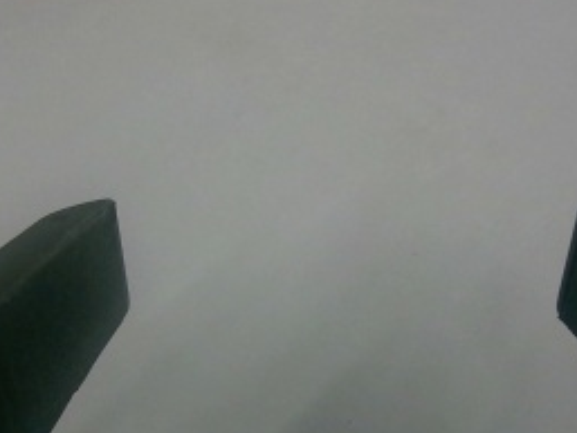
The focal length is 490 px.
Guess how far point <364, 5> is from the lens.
About 266 millimetres.
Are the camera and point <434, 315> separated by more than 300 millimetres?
nope
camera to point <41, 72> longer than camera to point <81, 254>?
yep
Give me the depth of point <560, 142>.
177 millimetres or so.
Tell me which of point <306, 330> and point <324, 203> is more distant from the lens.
That would be point <324, 203>.
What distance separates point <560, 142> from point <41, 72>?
Best guess: 257 millimetres.
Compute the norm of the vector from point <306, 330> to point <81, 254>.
That's roughly 78 millimetres.
